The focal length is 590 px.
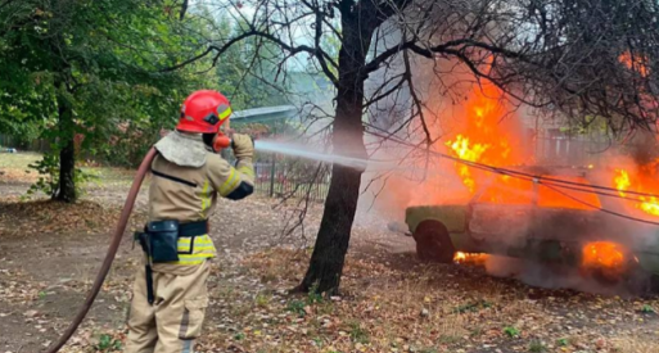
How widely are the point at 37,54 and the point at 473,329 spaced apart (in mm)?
8230

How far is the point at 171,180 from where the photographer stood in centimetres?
390

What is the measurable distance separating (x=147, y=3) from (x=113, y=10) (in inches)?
30.9

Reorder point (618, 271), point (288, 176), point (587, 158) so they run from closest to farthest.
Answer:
point (618, 271), point (587, 158), point (288, 176)

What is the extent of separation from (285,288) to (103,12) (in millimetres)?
6107

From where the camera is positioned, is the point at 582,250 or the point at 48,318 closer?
the point at 48,318

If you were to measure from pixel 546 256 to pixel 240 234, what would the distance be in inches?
250

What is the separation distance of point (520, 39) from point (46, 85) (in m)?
7.61

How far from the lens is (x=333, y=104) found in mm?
6957

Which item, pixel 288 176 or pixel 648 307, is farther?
pixel 288 176

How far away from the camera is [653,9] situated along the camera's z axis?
5391mm

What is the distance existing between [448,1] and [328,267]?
313 cm

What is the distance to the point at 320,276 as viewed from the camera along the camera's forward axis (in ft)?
22.0

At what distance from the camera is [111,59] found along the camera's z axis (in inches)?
424

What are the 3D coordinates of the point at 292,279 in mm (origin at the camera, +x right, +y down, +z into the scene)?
(-482, 1343, 7697)

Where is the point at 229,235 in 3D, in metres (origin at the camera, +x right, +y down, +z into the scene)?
(-1.94, 1.16, 11.63)

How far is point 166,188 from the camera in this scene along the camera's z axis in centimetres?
390

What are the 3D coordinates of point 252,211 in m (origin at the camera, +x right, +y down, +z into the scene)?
(-1.99, 0.91, 15.51)

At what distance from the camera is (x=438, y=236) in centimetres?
895

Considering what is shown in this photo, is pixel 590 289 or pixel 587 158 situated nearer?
pixel 590 289

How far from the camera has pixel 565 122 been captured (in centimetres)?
817

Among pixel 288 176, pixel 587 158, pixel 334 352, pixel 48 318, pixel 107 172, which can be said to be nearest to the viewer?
pixel 334 352

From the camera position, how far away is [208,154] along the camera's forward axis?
13.1ft
